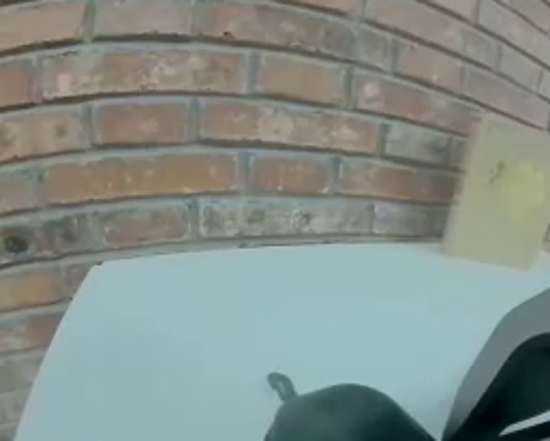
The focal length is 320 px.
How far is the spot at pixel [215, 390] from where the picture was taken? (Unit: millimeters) 211 mm
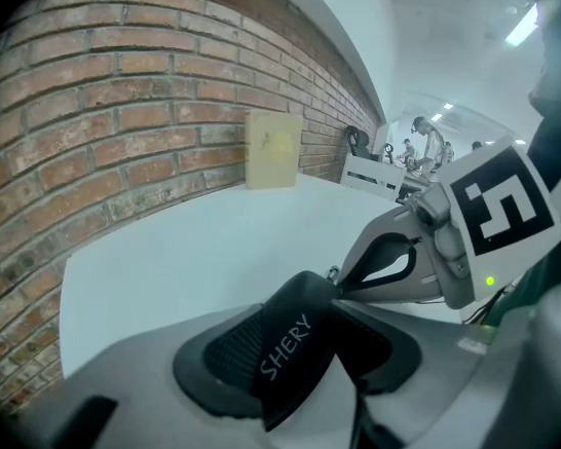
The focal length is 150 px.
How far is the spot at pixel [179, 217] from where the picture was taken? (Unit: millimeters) 318 mm
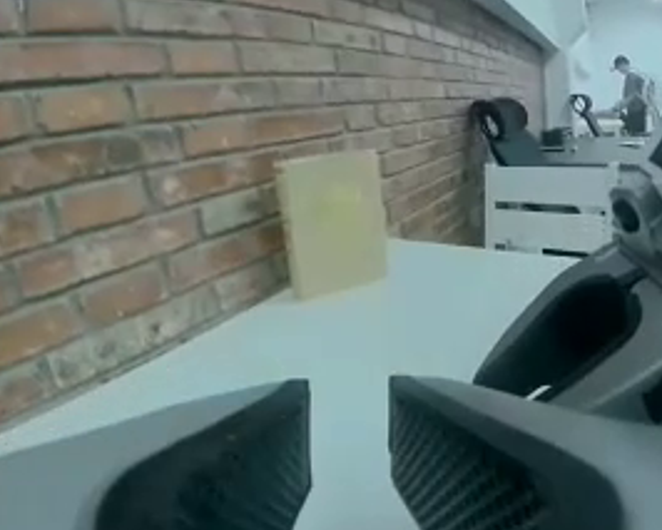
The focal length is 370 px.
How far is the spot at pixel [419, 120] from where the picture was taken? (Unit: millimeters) 960 mm
